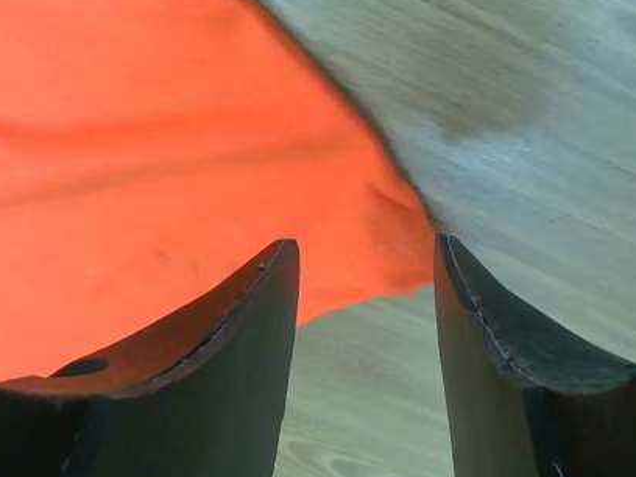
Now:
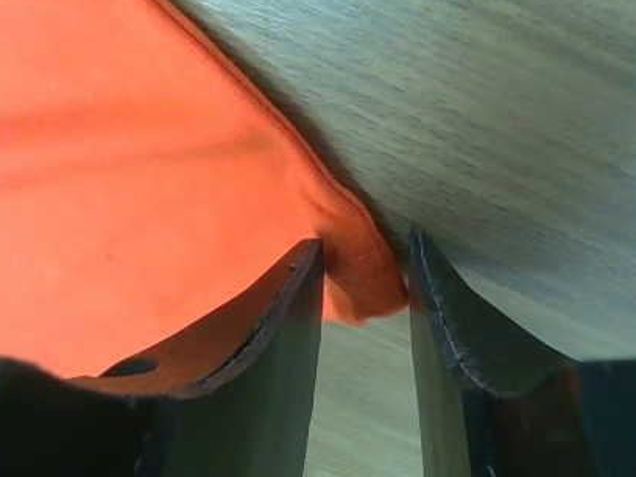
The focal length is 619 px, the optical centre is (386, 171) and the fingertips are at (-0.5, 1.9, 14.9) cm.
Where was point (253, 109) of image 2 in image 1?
[342, 118]
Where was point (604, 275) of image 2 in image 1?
[596, 247]
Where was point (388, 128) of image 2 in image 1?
[445, 135]
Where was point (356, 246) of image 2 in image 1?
[405, 231]
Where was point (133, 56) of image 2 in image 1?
[239, 74]
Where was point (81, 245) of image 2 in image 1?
[133, 244]
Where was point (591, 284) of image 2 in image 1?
[586, 254]
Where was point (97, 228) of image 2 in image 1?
[156, 226]
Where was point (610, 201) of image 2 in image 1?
[605, 189]
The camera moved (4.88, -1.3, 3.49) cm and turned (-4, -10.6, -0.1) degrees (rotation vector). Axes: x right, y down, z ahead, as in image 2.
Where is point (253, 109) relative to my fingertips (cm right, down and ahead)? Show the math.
Match in image 1: (342, 118)
Lens distortion: small
Without the rotation = (342, 118) rotated by (4, 10.6, 0.1) degrees = (457, 74)
Parallax in x = 457 - 253 = 204 px
Pixels from centre = 457 - 386 = 71 px
Depth = (focal length * move right - pixels from centre * move ahead) / parallax = (619 * 4.88 - 71 * 3.49) / 204 = (3020.72 - 247.79) / 204 = 2772.93 / 204 = 13.6 cm
Right of the camera = (x - centre x) * depth / focal length = (253 - 386) * 13.6 / 619 = -2.9 cm
Down from the camera = (y - centre y) * depth / focal length = (109 - 171) * 13.6 / 619 = -1.4 cm
From the fingertips = (right, down, depth) - fingertips = (-2.9, -1.4, 13.6) - (-0.5, 1.9, 14.9) = (-2.4, -3.3, -1.3) cm
If I closed now, would that point be between the fingertips? no
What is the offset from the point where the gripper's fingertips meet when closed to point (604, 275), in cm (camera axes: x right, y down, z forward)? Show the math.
Match in image 1: (596, 247)
Lens distortion: small
Without the rotation = (596, 247) rotated by (4, 10.6, 0.1) degrees = (732, 208)
Parallax in x = 732 - 604 = 128 px
Pixels from centre = 732 - 386 = 346 px
Depth = (focal length * move right - pixels from centre * move ahead) / parallax = (619 * 4.88 - 346 * 3.49) / 128 = (3020.72 - 1207.54) / 128 = 1813.18 / 128 = 14.2 cm
Right of the camera = (x - centre x) * depth / focal length = (604 - 386) * 14.2 / 619 = 5.0 cm
Down from the camera = (y - centre y) * depth / focal length = (275 - 171) * 14.2 / 619 = 2.4 cm
From the fingertips = (right, down, depth) - fingertips = (5.0, 2.4, 14.2) - (-0.5, 1.9, 14.9) = (5.5, 0.5, -0.7) cm
If I closed now, would that point be between the fingertips? no
